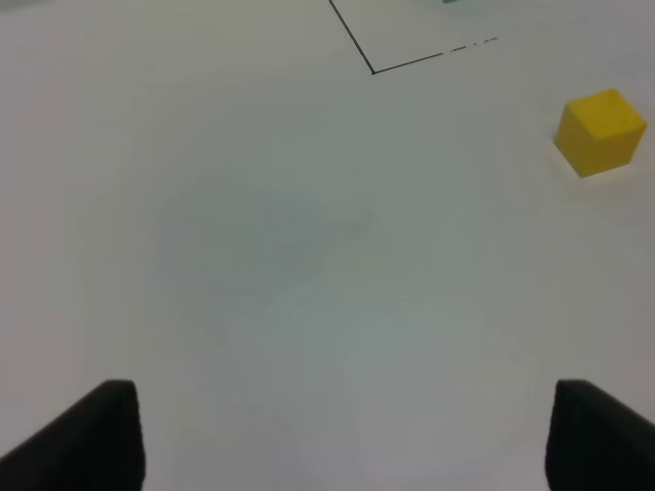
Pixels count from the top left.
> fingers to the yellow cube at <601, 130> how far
I'd put it at 0.356 metres.
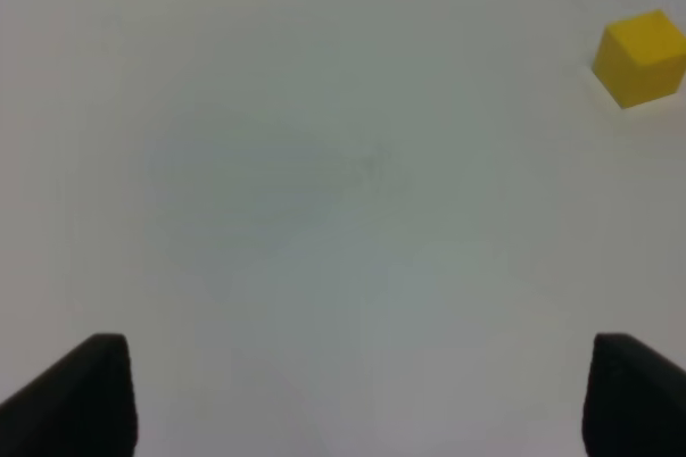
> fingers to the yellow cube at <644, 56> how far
I'd put it at 0.356 metres.
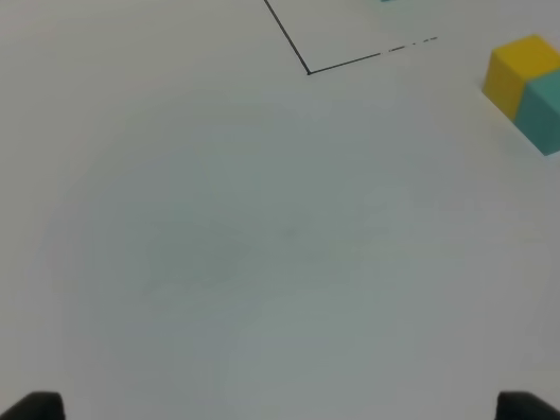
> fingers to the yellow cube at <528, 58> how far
I'd put it at 0.412 metres.
